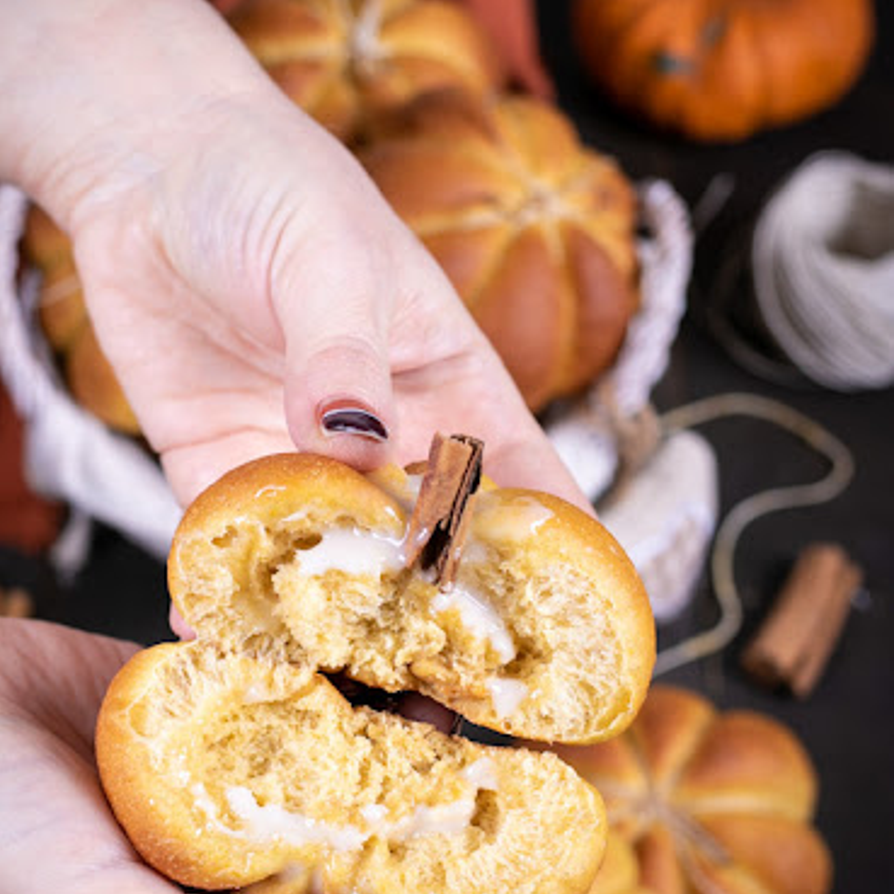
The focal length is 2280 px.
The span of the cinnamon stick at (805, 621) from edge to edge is 0.8 inches.
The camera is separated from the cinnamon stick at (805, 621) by 24.9 inches.
